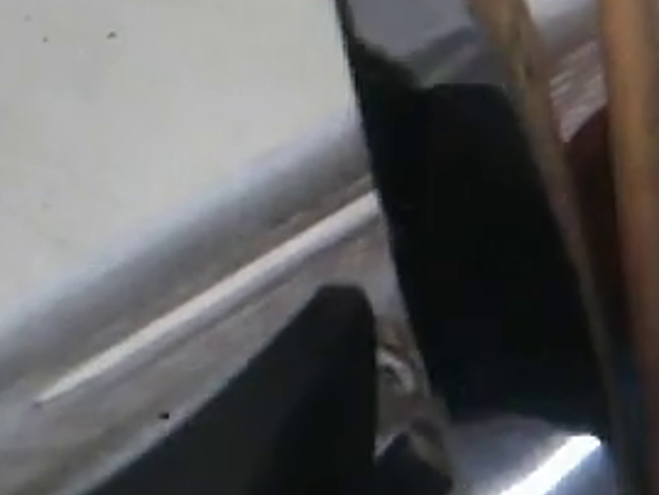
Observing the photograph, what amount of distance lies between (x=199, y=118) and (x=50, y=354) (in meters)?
0.043

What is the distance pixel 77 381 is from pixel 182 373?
0.016 metres

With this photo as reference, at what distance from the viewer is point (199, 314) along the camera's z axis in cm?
20.3

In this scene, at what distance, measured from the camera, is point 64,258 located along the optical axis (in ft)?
0.668

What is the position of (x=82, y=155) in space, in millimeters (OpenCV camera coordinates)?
(-40, -15, 206)

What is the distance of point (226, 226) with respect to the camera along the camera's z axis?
204 mm

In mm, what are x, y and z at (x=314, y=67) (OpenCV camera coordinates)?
(-3, -31, 207)

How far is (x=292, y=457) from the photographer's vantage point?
8.7cm

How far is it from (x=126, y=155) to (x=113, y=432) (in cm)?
4.4

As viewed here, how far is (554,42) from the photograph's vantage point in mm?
208

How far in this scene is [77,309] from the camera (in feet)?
0.665

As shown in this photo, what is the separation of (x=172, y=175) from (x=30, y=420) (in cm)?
4.3

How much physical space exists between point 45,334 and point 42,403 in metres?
0.010

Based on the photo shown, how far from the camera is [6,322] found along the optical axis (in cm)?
20.3

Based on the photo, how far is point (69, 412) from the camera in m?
0.201

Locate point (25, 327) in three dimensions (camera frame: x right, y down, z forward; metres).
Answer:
(-0.047, 0.012, 0.203)

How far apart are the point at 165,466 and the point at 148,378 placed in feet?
0.383

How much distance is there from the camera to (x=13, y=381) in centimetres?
20.2
